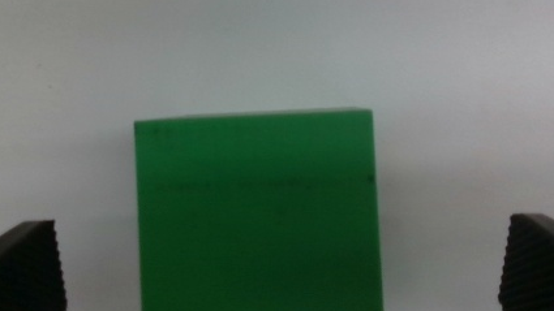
* **the green cube near 256,220 relative to gripper (cm; use signs: + is right and up and forward):** -1, 1, 0
